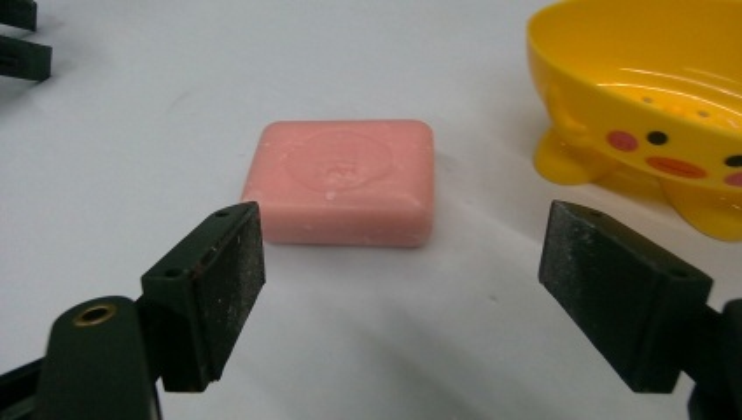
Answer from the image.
For the yellow dish @ (646,105) to get to the pink soap bar, it must be dragged across the image to the left.
Toward the pink soap bar, the yellow dish @ (646,105) must move in the image in this vertical direction: down.
